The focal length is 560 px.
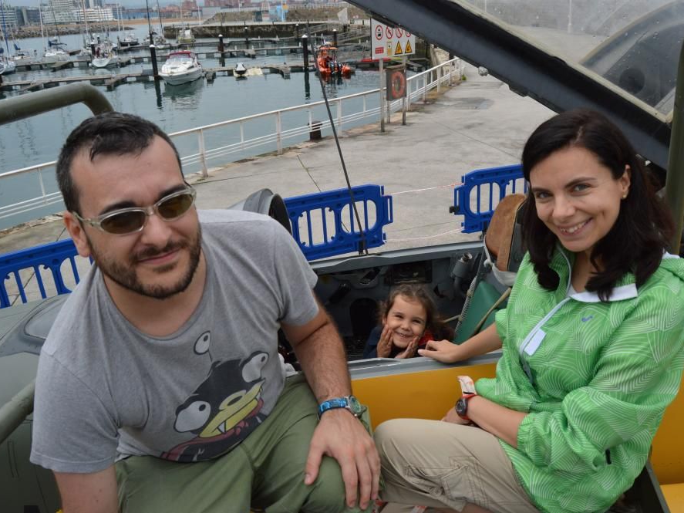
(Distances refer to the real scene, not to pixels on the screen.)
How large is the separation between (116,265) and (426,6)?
1.47 m

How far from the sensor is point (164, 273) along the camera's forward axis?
1.42 m

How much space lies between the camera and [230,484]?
5.43 ft

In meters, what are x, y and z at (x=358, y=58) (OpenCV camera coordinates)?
(1.54, -17.92, 50.85)

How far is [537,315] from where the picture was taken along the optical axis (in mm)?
1750

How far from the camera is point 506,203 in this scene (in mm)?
2869

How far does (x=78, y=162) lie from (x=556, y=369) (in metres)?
1.40

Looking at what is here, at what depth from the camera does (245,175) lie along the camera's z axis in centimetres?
1169

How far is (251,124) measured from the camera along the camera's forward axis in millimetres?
28809

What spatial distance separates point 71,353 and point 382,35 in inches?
471

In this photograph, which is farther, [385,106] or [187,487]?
[385,106]

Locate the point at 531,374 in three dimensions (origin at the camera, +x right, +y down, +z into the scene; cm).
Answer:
(59, 37, 175)

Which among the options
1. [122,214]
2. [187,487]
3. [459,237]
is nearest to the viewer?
[122,214]

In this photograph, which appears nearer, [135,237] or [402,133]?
[135,237]

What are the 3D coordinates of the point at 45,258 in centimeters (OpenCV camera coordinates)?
(-273, 1, 524)

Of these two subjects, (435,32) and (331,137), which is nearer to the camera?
(435,32)

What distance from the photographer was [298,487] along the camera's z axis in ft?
5.36

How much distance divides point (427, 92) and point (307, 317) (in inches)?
742

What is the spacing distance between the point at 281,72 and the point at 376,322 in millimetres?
48254

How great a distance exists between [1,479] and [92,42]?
81621mm

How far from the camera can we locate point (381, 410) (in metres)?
2.18

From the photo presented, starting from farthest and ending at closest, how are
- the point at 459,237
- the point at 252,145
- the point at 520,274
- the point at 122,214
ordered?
the point at 252,145 > the point at 459,237 > the point at 520,274 > the point at 122,214

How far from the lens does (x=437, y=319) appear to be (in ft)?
9.76
